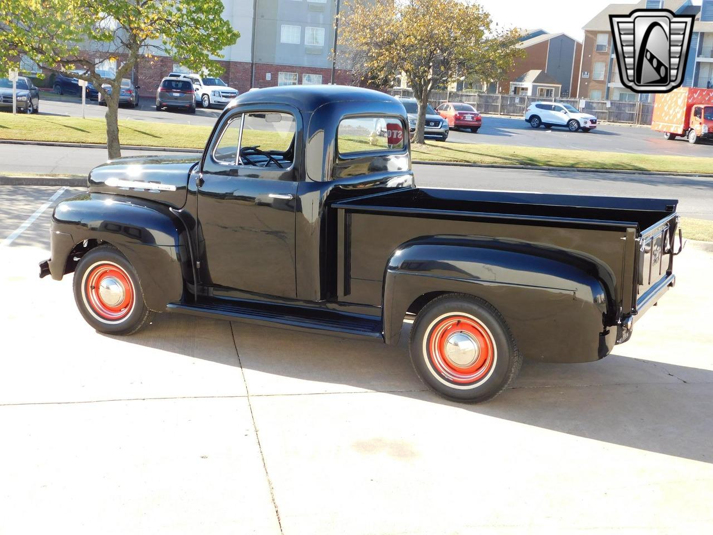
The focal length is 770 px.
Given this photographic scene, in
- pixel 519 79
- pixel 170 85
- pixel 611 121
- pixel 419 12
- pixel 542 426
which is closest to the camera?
pixel 542 426

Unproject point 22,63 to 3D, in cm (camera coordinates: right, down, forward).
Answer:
(-2018, -1231, 4662)

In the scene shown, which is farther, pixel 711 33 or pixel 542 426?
pixel 711 33

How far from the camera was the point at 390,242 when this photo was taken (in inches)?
208

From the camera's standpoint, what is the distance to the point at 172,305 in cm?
598

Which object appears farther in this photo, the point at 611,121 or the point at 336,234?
the point at 611,121

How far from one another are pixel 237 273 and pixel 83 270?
136cm

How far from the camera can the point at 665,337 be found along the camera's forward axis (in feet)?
22.3

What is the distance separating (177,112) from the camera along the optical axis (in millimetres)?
36281

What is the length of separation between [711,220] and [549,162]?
411 inches

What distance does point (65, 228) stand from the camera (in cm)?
633

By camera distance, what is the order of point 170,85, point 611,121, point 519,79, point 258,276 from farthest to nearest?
1. point 519,79
2. point 611,121
3. point 170,85
4. point 258,276

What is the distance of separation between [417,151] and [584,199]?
61.6 ft

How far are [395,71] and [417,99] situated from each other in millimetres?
1152

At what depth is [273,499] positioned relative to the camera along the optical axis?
387cm

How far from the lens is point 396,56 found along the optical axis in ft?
76.9

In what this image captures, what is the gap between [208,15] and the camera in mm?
15430

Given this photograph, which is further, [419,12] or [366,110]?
[419,12]

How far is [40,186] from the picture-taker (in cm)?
1451

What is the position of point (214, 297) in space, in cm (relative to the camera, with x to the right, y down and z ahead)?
(-113, 24, 611)

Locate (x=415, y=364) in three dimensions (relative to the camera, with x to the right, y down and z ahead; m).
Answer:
(0.40, 0.65, 5.23)

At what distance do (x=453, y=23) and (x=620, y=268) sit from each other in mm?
19353

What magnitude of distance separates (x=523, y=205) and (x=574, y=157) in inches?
829
